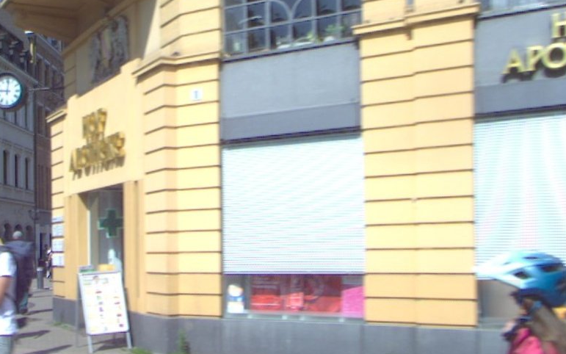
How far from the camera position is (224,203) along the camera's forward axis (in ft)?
31.2

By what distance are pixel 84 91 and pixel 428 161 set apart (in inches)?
271

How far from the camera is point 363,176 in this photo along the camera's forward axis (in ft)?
29.4

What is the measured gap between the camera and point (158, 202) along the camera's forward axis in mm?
9723

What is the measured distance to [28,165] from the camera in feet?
158

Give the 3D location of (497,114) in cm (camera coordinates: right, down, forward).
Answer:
(221, -62, 836)

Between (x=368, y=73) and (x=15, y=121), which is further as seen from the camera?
(x=15, y=121)

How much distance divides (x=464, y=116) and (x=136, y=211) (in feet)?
15.2

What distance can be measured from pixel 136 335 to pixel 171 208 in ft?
6.57

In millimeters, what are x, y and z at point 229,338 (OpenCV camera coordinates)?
(-690, 2000, 9193)

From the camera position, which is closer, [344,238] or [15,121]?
[344,238]

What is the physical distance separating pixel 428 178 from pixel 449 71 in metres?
1.13

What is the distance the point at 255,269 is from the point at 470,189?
2718 mm

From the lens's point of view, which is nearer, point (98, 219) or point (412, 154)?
point (412, 154)

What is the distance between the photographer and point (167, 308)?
31.0ft

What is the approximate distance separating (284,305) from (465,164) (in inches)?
109

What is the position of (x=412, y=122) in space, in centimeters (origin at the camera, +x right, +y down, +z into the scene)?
(141, -57, 868)

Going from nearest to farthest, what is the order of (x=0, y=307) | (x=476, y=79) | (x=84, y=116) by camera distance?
(x=0, y=307) → (x=476, y=79) → (x=84, y=116)

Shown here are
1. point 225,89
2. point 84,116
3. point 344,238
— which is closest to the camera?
point 344,238

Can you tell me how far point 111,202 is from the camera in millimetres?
12802

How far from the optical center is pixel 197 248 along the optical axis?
31.1 ft

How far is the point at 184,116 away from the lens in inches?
382

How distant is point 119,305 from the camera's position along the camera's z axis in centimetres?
1009
